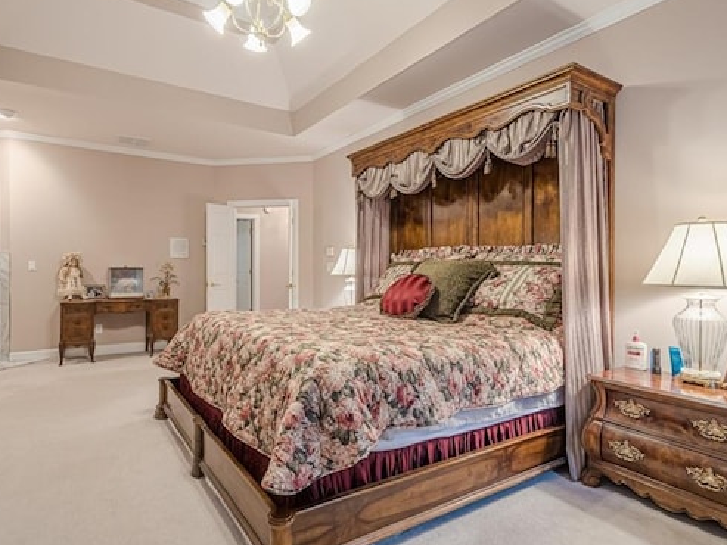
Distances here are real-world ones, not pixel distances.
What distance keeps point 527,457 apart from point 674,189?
1.69 m

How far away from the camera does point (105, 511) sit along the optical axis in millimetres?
2019

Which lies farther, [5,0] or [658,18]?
[5,0]

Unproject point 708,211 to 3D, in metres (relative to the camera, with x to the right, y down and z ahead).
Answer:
(1.80, -0.33, 2.45)

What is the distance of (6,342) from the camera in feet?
16.5

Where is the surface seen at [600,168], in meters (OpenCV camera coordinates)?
(1.41, -0.63, 2.74)

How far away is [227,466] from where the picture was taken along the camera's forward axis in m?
2.01

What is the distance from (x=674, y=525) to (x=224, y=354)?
89.4 inches

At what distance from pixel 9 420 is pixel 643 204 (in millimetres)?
4540

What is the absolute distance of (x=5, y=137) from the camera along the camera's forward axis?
4.99 metres

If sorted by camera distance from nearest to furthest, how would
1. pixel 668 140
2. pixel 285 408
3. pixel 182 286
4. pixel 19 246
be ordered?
pixel 285 408 → pixel 668 140 → pixel 19 246 → pixel 182 286

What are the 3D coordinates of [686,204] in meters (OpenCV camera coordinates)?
(1.75, -0.38, 2.53)

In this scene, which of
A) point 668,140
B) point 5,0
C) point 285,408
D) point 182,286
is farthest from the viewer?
point 182,286

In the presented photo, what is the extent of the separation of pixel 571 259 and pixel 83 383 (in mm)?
4390

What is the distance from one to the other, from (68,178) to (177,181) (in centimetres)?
136

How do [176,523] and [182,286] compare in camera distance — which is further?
[182,286]

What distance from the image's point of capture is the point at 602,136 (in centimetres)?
273

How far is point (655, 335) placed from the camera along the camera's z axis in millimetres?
2657

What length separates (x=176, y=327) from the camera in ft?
18.4

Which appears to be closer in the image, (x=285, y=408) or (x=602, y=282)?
(x=285, y=408)

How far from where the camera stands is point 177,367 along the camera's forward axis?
9.90 ft

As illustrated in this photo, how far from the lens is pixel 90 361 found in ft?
16.8

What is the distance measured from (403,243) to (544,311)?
1.86 meters
